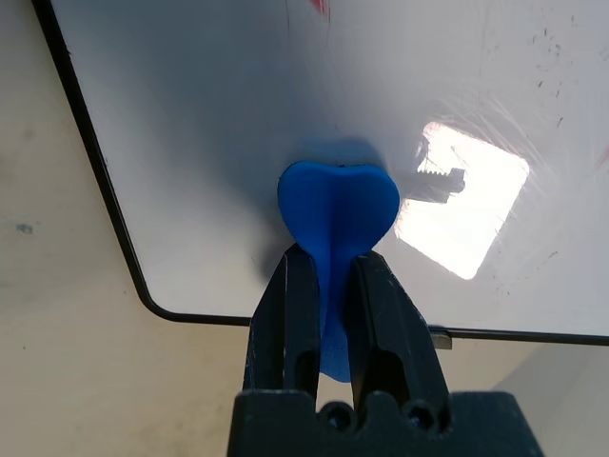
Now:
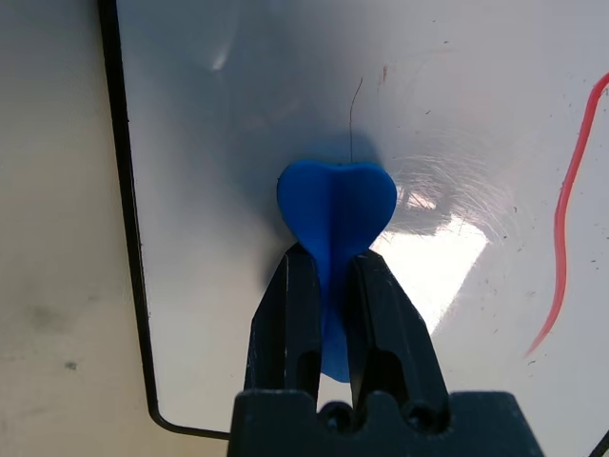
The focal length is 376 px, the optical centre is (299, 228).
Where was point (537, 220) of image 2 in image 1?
out of view
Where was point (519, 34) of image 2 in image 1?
out of view
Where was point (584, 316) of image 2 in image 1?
out of view
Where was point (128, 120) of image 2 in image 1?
out of view
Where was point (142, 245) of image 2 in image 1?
[68, 63]
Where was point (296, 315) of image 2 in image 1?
on the gripper
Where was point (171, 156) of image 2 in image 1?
out of view
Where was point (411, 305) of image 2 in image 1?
on the gripper
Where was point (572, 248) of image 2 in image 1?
out of view
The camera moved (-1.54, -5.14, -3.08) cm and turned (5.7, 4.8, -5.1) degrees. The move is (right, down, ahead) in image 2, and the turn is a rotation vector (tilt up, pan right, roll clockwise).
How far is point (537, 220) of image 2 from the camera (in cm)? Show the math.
In image 1: out of view, so can't triangulate
Depth ~ 13.6 cm
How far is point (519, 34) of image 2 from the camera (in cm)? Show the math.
In image 1: out of view, so can't triangulate
Depth ~ 10.8 cm
